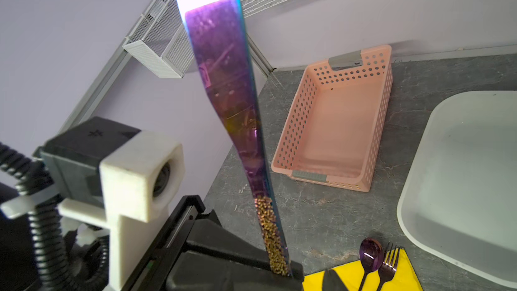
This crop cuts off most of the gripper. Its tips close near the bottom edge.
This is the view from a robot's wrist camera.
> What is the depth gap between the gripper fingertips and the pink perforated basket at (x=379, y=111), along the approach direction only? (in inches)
Ignoring sideways offset, the pink perforated basket at (x=379, y=111) is ahead of the fingertips along the gripper's axis by 13.1 inches.
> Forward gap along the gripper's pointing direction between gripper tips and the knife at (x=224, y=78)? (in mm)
The gripper's remaining advance to be level with the knife at (x=224, y=78) is 14 millimetres.
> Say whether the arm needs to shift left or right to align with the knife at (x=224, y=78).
Relative to the end effector, the knife at (x=224, y=78) falls on the left.
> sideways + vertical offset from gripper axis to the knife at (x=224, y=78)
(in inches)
In the gripper's own frame, pointing the fingers straight at the knife at (x=224, y=78) calls for a shift of 0.7 inches to the left and 3.1 inches up.
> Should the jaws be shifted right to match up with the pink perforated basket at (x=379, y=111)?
yes
